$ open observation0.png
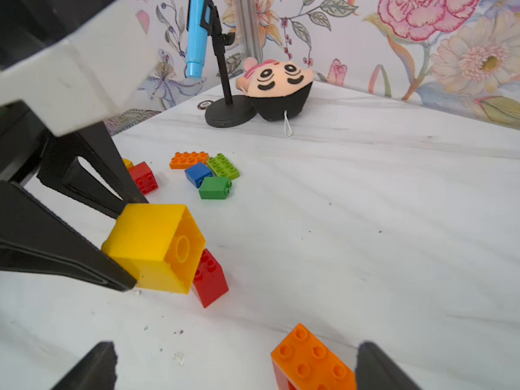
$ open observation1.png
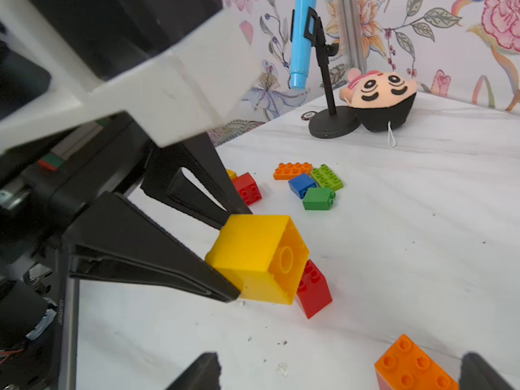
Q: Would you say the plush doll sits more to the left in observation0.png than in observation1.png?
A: yes
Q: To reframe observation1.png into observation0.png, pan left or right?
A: right
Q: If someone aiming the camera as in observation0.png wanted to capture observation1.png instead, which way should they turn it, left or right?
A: left
